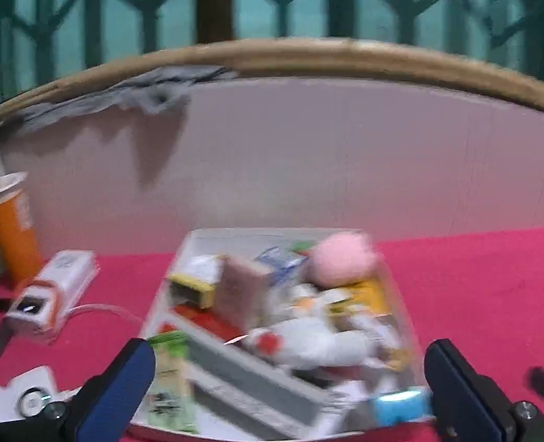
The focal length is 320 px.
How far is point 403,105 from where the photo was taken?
16.48 inches

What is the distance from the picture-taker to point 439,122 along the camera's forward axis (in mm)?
431

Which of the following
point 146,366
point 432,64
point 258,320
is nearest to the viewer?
point 146,366

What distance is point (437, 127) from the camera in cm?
43.4

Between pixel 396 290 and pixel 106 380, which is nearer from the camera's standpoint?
pixel 106 380

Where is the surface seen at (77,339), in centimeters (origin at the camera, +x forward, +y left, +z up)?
(31.9, 23.8, -13.7)

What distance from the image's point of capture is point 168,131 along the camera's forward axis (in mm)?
412

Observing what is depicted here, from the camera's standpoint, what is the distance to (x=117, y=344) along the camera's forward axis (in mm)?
316

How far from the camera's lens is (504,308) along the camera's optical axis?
33.7 cm

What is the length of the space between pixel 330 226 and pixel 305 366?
0.896 feet

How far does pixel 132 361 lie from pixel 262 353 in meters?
0.19

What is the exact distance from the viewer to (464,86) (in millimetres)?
447

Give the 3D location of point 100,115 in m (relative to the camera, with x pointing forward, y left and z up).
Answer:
(0.391, 0.242, 0.152)

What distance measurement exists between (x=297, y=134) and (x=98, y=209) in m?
0.32

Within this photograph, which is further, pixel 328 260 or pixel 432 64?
pixel 432 64

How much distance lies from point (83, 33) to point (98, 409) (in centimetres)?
73.3

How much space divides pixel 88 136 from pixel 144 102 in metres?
0.10

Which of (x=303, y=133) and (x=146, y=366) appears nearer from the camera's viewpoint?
(x=146, y=366)

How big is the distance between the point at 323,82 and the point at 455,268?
1.095 ft

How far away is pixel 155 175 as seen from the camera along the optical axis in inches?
17.22

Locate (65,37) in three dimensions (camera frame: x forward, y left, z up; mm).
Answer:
(511, 453, 409)

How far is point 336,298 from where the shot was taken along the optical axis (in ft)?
0.96

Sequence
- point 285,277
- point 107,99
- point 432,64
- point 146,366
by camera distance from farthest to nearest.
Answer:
point 432,64 → point 107,99 → point 285,277 → point 146,366
